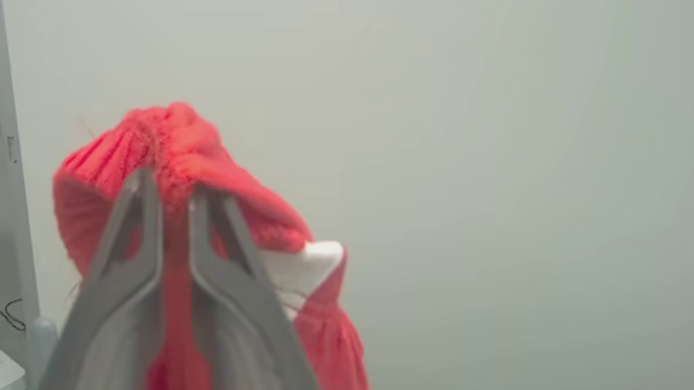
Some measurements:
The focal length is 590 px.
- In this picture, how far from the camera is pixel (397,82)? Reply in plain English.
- From where the picture was taken, pixel (397,82) is about 63.9 cm away.
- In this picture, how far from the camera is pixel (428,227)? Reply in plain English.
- From where the picture was taken, pixel (428,227) is about 69.2 cm away.
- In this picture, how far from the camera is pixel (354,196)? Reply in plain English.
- From where the picture was taken, pixel (354,196) is about 68.4 cm away.
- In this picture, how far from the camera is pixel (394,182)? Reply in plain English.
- From where the picture was taken, pixel (394,182) is about 67.7 cm away.
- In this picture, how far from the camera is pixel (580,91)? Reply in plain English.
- From where the picture was taken, pixel (580,91) is about 64.0 cm away.
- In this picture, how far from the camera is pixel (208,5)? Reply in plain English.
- From where the picture was taken, pixel (208,5) is about 60.5 cm away.
